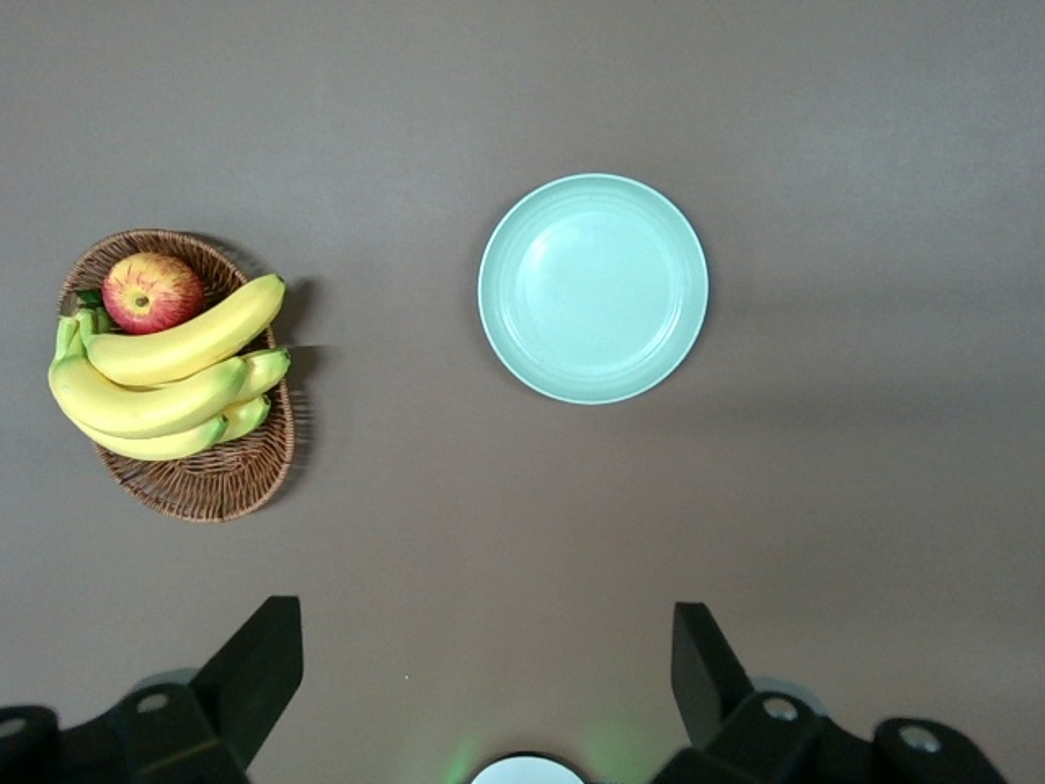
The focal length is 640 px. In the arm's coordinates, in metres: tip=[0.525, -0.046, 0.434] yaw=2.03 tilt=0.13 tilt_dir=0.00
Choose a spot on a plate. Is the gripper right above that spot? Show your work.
Plate: pixel (593, 270)
Where the gripper would land: (543, 370)
Offset right in the image ≈ 0.046 m
Offset up in the image ≈ 0.088 m
Image right, in the arm's axes = (cos(yaw), sin(yaw)) = (cos(2.03), sin(2.03)) = (-0.443, 0.896)
Image up, in the arm's axes = (-sin(yaw), cos(yaw)) = (-0.896, -0.443)
Move = offset right × image right + offset up × image up = 0.046 × (-0.443, 0.896) + 0.088 × (-0.896, -0.443) = (-0.099, 0.002) m
Target = tip + move = (0.525, -0.046) + (-0.099, 0.002) = (0.426, -0.044) m
Length of the move = √((-0.099)² + 0.002²) = 0.099 m
Lined up (within 0.02 m)? 0.099 ≥ 0.02, so no
